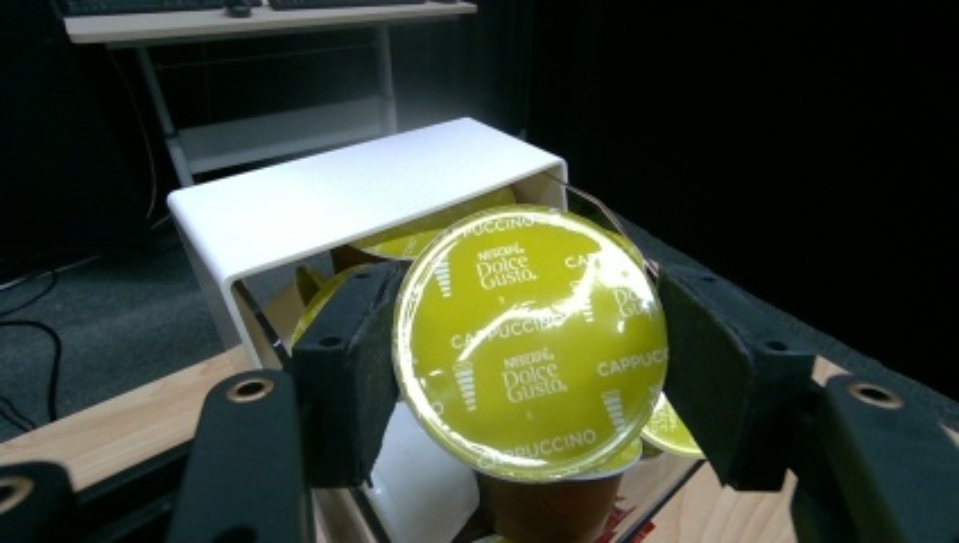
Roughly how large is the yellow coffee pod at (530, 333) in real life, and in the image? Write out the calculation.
Actual span ≈ 4.4 cm
Endpoints: (530, 207), (530, 480)
Span in the image = 480 − 207 = 273 px
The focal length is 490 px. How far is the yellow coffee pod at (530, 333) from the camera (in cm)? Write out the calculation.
Depth = focal length × actual span ÷ span in the image = 490 × 4.4 ÷ 273 = 7.9 cm
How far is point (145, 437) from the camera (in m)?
0.374
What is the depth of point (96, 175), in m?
1.300
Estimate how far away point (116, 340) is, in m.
1.327
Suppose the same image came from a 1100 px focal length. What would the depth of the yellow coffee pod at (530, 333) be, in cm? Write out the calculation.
Depth = focal length × actual span ÷ span in the image = 1100 × 4.4 ÷ 273 = 17.7 cm
